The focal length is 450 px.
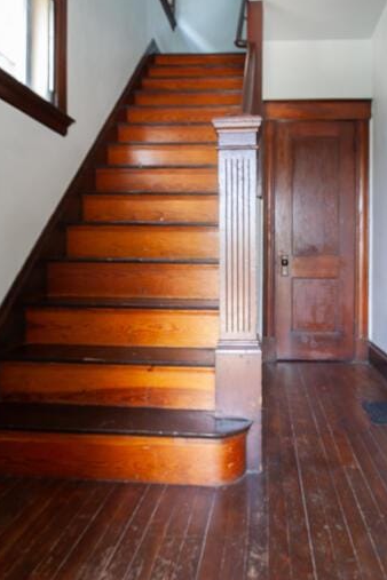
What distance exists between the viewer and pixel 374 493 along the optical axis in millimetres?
1579

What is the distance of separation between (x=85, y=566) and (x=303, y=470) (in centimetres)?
86

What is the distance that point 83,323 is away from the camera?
86.7 inches

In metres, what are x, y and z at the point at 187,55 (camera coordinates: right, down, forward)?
(-0.05, -2.24, 4.23)

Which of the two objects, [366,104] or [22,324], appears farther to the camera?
[366,104]

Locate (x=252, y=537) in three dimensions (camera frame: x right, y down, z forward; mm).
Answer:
(180, 735, 1373)

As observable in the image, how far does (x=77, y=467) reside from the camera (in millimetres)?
1751

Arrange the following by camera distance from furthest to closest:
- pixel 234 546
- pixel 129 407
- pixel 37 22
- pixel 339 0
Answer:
pixel 339 0 → pixel 37 22 → pixel 129 407 → pixel 234 546

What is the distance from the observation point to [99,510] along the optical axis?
60.8 inches

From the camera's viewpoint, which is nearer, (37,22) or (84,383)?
(84,383)

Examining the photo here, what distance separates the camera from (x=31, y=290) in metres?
2.31

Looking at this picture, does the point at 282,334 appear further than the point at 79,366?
Yes

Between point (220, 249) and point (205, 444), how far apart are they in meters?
0.72

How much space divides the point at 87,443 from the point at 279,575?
0.83 m

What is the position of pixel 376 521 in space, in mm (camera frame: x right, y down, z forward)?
(581, 732, 1419)

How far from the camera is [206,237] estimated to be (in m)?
2.49

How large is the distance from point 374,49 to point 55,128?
2.63 meters

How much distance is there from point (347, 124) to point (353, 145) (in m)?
0.19

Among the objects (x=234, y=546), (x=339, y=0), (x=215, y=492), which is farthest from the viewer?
(x=339, y=0)

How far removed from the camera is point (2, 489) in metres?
1.72

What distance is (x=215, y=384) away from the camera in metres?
1.81

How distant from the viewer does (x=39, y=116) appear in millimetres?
2314

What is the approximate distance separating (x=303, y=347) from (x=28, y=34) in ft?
9.26
